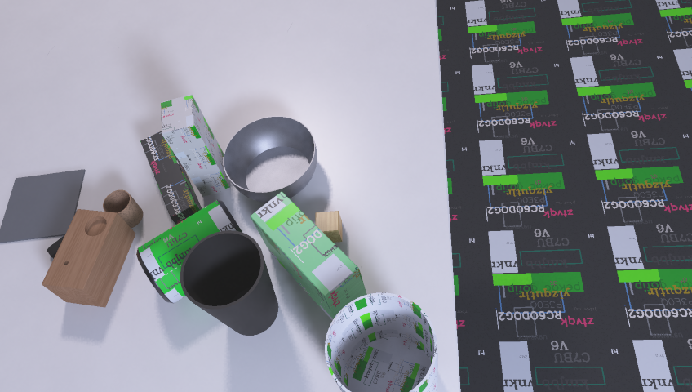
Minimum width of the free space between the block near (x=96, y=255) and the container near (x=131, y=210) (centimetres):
0.5 centimetres
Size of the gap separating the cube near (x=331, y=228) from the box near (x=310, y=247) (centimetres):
0.5 centimetres
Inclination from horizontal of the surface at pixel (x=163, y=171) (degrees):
0 degrees
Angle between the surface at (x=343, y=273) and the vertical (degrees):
89 degrees
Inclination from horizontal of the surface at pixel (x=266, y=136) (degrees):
65 degrees
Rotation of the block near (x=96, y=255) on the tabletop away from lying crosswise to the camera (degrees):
79 degrees
